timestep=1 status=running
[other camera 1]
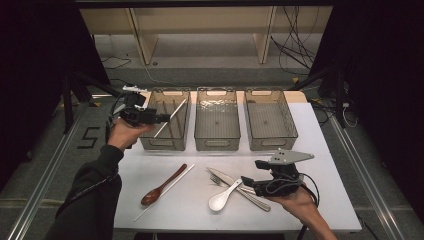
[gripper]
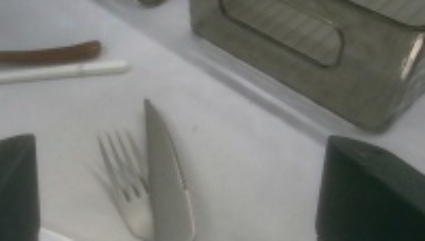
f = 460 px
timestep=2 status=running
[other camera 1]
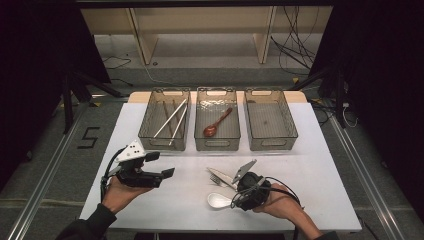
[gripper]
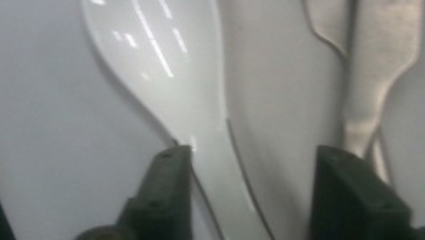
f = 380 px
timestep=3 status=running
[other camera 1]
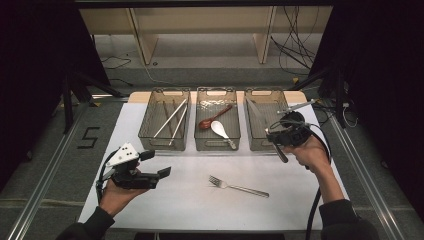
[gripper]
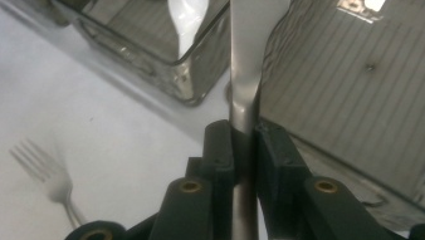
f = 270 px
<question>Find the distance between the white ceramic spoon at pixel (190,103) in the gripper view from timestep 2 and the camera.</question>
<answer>13.4 cm or so.</answer>
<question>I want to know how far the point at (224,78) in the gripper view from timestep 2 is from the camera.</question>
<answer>The point at (224,78) in the gripper view from timestep 2 sits about 13.7 cm away.</answer>
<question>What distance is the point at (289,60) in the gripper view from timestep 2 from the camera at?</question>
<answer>13.8 cm.</answer>
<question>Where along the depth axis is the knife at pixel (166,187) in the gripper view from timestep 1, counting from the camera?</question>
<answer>The depth is 24.2 cm.</answer>
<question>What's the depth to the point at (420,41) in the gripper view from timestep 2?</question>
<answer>About 13.5 cm.</answer>
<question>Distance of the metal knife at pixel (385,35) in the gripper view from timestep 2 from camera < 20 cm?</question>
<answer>Yes.</answer>
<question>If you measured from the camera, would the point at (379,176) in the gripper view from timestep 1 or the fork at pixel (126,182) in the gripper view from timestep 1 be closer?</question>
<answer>That would be the point at (379,176) in the gripper view from timestep 1.</answer>
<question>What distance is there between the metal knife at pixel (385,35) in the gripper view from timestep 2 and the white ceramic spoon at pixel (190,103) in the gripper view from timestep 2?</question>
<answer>Straight line: 6.8 cm.</answer>
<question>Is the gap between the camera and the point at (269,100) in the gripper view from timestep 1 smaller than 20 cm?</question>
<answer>No.</answer>
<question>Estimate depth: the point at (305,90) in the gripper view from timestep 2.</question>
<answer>Estimated at 13.5 cm.</answer>
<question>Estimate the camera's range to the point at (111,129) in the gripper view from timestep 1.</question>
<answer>Somewhere near 28.3 cm.</answer>
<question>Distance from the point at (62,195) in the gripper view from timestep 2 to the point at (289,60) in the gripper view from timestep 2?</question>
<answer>About 9.4 cm, straight-line.</answer>
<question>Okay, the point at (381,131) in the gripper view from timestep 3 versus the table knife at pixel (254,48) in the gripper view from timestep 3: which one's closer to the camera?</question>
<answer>The table knife at pixel (254,48) in the gripper view from timestep 3 is closer to the camera.</answer>
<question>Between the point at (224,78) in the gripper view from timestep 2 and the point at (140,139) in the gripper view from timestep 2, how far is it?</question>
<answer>Approximately 3.7 cm.</answer>
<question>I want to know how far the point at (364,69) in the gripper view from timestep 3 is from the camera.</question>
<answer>That's 25.6 cm.</answer>
